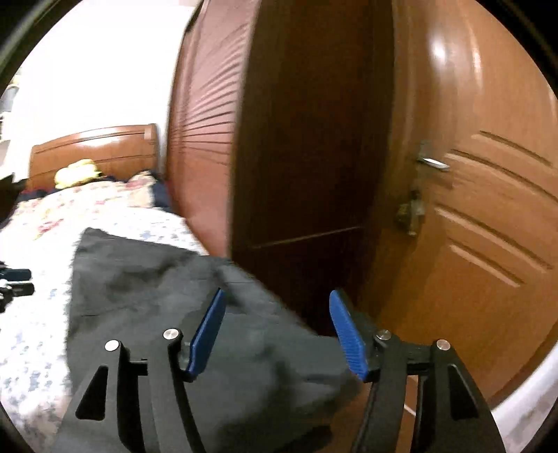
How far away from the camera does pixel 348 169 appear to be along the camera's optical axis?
67.0 cm

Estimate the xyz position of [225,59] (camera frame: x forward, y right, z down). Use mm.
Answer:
(436, -152, -498)

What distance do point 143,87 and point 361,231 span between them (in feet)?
6.705

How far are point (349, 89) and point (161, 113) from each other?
172.8 centimetres

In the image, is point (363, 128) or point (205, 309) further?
point (363, 128)

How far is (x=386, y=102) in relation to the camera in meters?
0.634

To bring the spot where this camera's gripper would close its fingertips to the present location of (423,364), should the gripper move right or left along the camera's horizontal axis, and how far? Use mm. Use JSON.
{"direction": "right", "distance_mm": 52}

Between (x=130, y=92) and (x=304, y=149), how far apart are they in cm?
183.4

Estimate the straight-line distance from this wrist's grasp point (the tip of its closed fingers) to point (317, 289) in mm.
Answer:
775

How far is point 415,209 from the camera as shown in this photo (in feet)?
2.288

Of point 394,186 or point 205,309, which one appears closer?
point 205,309

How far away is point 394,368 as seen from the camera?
0.182 feet

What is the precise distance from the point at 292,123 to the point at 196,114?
41.5cm

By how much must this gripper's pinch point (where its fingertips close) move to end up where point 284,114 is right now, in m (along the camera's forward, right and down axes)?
(0.334, 0.010, -0.335)

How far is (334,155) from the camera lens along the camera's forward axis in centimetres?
61.1

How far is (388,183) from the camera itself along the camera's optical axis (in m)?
0.766

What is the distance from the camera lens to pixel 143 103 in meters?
1.345

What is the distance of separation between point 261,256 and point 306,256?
18.2 centimetres

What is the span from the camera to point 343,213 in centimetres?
75.0

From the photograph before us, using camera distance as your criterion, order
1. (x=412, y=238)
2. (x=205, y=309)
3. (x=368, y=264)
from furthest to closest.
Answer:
(x=368, y=264) > (x=412, y=238) > (x=205, y=309)

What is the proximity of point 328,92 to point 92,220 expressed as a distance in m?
0.938

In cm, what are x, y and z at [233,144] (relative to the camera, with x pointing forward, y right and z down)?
(45.1, -10.5, -21.3)

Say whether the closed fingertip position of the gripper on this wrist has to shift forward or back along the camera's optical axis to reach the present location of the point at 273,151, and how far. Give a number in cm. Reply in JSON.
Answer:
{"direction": "forward", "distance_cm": 36.5}

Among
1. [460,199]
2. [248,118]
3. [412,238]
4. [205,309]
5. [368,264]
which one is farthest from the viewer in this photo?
[368,264]

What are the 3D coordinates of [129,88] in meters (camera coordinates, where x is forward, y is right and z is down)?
(1.195, -1.300, -1.302)

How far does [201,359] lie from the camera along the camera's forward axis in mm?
67

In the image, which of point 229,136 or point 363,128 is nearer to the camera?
point 229,136
